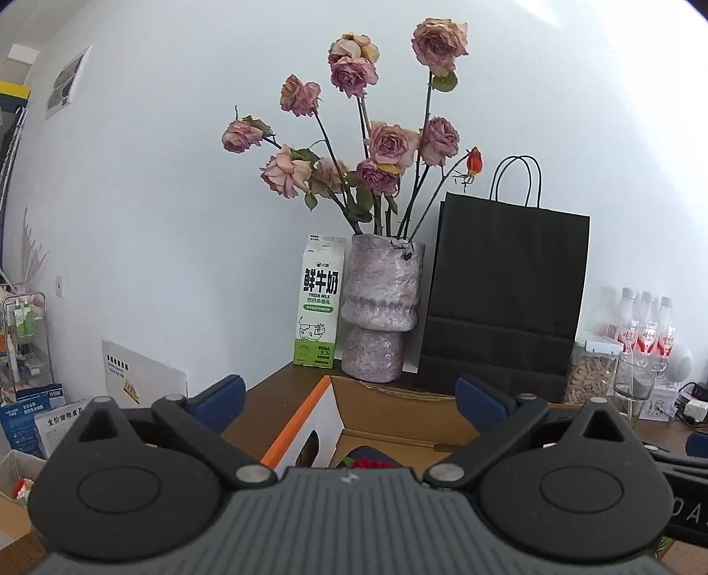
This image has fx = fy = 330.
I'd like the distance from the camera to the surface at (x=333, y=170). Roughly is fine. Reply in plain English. Along the camera's viewing axis, the surface at (x=333, y=170) is 0.53m out.
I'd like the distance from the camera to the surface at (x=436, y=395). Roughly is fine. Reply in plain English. Along the camera's viewing axis, the surface at (x=436, y=395) is 0.34m out.
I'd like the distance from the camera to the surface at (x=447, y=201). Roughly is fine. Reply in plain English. Along the camera's viewing axis, the surface at (x=447, y=201) is 0.49m out.
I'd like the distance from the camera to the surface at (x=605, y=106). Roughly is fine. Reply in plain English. Along the camera's viewing axis, the surface at (x=605, y=106) is 0.46m out.
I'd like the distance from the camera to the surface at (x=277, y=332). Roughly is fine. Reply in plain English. Along the camera's viewing axis, the surface at (x=277, y=332) is 0.70m out.
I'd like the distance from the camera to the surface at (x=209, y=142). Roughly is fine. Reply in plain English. Along the camera's viewing axis, the surface at (x=209, y=142) is 0.70m out.
